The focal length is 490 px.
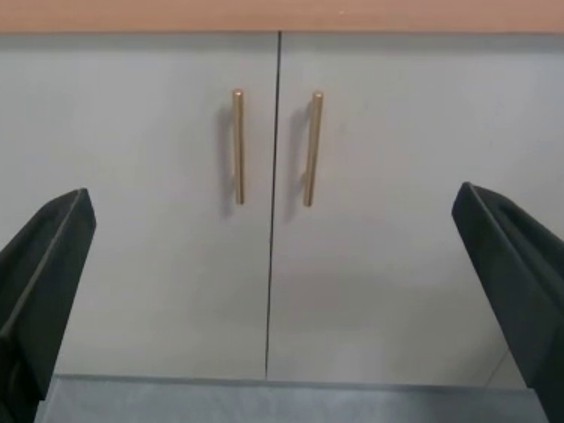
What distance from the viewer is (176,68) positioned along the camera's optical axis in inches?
19.74

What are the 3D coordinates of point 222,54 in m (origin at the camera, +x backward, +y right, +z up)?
(-0.495, -0.061, 0.160)

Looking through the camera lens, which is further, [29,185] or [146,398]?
[146,398]

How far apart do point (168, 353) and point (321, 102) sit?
55.0 cm

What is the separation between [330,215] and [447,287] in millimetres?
234

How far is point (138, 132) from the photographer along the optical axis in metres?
0.550

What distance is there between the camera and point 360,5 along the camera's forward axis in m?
0.500

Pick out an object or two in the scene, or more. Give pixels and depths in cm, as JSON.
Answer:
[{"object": "cabinet doors", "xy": [264, 159], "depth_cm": 58.1}]

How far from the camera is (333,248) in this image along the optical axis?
680 mm

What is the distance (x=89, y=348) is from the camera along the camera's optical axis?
828mm

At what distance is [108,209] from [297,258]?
0.270m

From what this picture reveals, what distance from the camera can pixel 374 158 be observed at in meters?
0.583

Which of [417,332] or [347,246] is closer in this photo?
[347,246]

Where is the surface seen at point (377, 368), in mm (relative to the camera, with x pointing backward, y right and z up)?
(-885, 172, -286)

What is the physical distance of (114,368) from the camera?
0.867 m

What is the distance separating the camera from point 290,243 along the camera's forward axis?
0.672m

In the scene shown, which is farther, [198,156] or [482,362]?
[482,362]

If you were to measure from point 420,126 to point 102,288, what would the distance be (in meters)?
0.509
